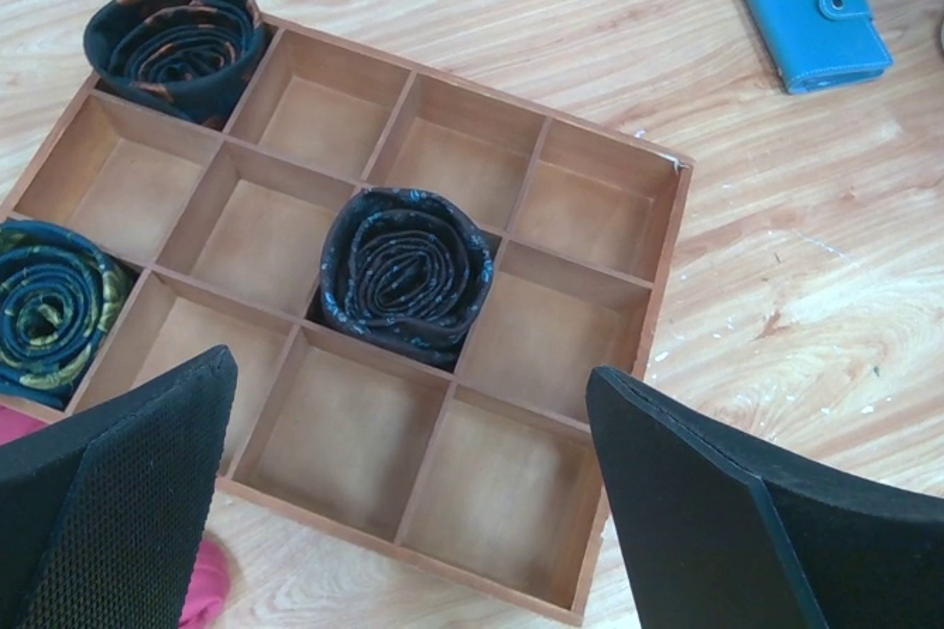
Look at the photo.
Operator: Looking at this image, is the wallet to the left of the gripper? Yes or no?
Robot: no
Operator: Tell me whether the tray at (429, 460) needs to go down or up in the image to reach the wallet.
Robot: up
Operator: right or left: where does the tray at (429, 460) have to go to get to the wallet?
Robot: right
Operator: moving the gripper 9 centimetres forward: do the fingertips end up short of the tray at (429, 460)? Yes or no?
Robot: no
